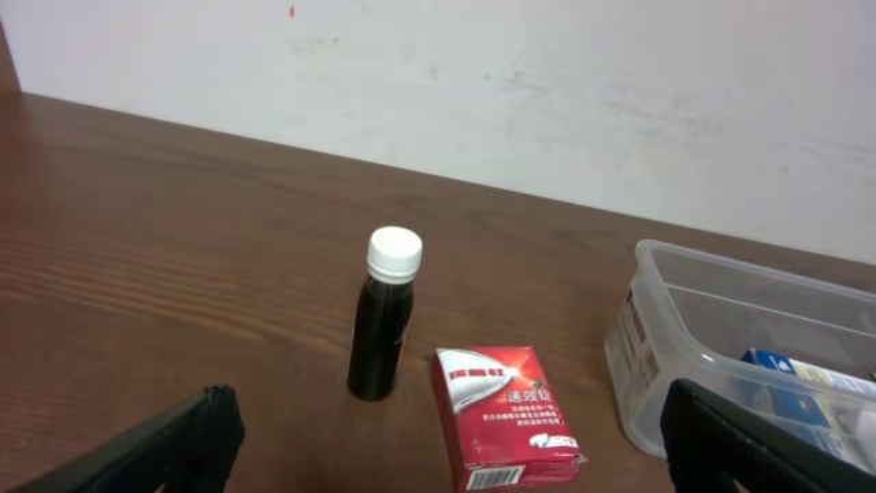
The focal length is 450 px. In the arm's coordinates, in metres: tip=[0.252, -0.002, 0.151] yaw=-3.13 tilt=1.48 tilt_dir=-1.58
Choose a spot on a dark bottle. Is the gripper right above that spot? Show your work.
Dark bottle: pixel (385, 308)
Spot straight below the gripper: below the picture
Offset right in the picture ≈ -0.013 m
Offset up in the picture ≈ 0.132 m
Picture right, in the arm's axes = (cos(yaw), sin(yaw)) = (cos(-3.13), sin(-3.13)) = (-1.000, -0.012)
Picture up, in the arm's axes = (-sin(yaw), cos(yaw)) = (0.012, -1.000)
Move = offset right * picture right + offset up * picture up = -0.013 * (-1.000, -0.012) + 0.132 * (0.012, -1.000) = (0.015, -0.132) m
New position = tip + move = (0.252, -0.002) + (0.015, -0.132) = (0.267, -0.134) m
Length of the move = sqrt(0.015^2 + (-0.132)^2) = 0.133 m
Lined up (within 0.02 m)? 0.133 >= 0.02, so no
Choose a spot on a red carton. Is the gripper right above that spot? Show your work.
Red carton: pixel (512, 445)
Spot straight below the gripper: below the picture
Offset right in the picture ≈ 0.068 m
Offset up in the picture ≈ 0.084 m
Picture right, in the arm's axes = (cos(yaw), sin(yaw)) = (cos(-3.13), sin(-3.13)) = (-1.000, -0.012)
Picture up, in the arm's axes = (-sin(yaw), cos(yaw)) = (0.012, -1.000)
Move = offset right * picture right + offset up * picture up = 0.068 * (-1.000, -0.012) + 0.084 * (0.012, -1.000) = (-0.067, -0.085) m
New position = tip + move = (0.252, -0.002) + (-0.067, -0.085) = (0.185, -0.087) m
Length of the move = sqrt((-0.067)^2 + (-0.085)^2) = 0.108 m
Lined up (within 0.02 m)? 0.108 >= 0.02, so no
